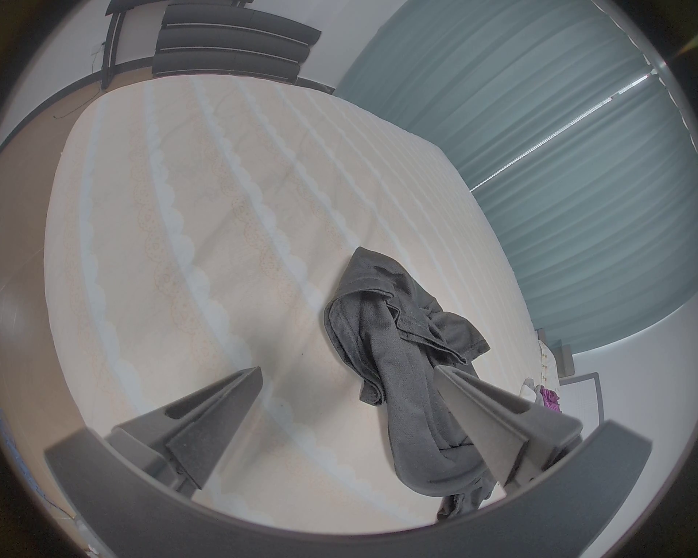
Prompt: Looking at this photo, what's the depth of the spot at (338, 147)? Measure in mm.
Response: 281mm

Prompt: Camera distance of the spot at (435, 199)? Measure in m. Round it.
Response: 0.45m

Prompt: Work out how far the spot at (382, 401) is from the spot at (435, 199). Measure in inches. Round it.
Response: 19in

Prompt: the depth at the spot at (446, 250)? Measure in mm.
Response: 365mm

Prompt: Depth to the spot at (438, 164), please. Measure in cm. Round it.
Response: 71cm

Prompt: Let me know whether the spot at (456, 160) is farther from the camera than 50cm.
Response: yes

